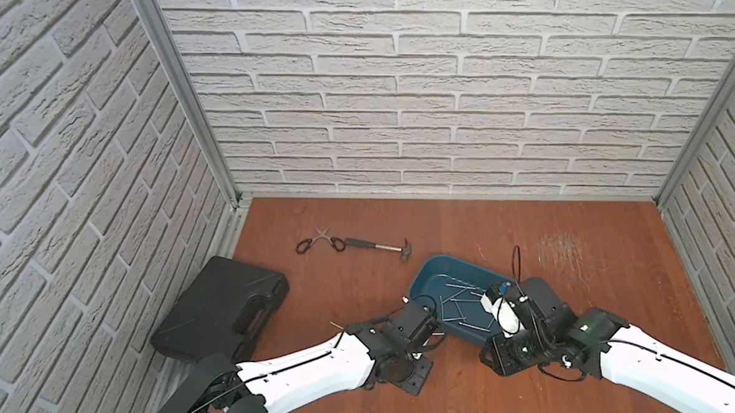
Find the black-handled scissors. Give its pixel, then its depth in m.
(304, 246), 1.120 m
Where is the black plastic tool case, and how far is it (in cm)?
(226, 295), 96.5 cm
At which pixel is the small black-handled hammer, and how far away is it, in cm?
(405, 250), 110.3 cm
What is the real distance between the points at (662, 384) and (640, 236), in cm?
73.4
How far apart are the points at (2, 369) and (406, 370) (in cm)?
53.9
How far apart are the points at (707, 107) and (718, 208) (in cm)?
23.3
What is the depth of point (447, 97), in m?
1.040
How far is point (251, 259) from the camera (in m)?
1.099
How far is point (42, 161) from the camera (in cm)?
63.7
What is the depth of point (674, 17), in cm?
89.2
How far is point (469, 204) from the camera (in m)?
1.224
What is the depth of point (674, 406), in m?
0.514
